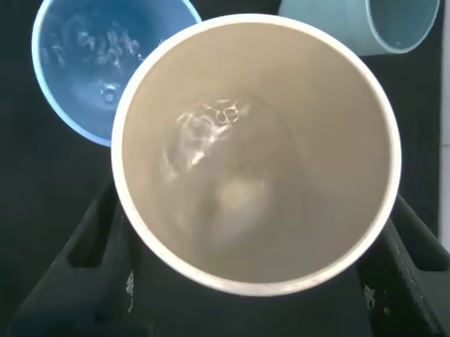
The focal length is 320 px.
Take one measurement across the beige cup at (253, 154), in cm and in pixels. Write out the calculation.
Physical size ≈ 7.1 cm
Opposite edges: (112, 154), (399, 154)
Size in the image = 399 − 112 = 287 px
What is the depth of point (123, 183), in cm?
7.4
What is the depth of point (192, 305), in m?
0.31
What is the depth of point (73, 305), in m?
0.07
